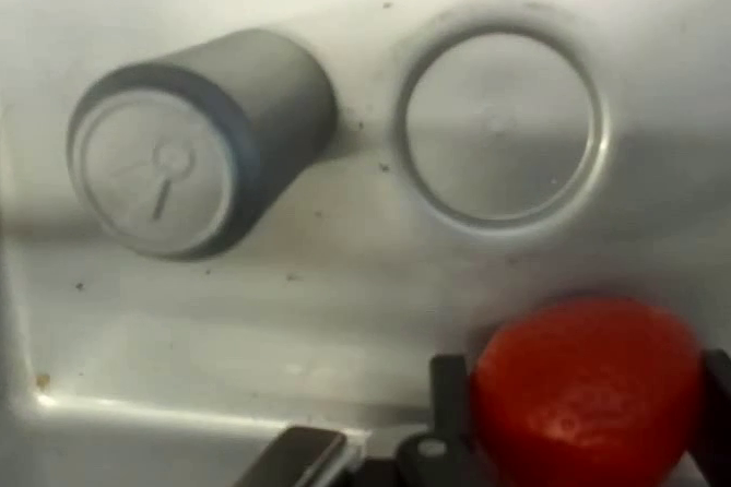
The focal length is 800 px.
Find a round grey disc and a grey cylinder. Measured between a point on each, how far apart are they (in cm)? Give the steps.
Round grey disc: at (153, 168), depth ≈ 11.2 cm
Grey cylinder: at (202, 125), depth ≈ 11.0 cm
Difference across the image ≈ 0.9 cm
Depth difference = 11.2 - 11.0 = 0.2 cm
Straight-line distance = √(difference across the image² + depth difference²) = √(0.9² + 0.2²) = 0.9 cm
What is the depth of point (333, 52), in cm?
15.8
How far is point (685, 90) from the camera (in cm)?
15.7
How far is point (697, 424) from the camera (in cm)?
15.6
